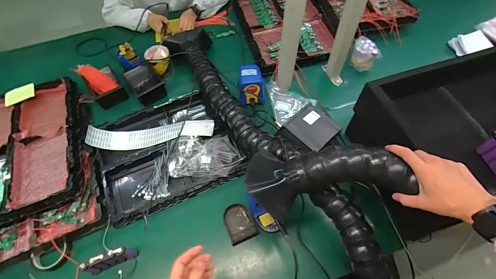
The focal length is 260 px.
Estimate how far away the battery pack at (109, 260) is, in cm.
67.2
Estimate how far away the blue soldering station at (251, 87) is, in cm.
94.0
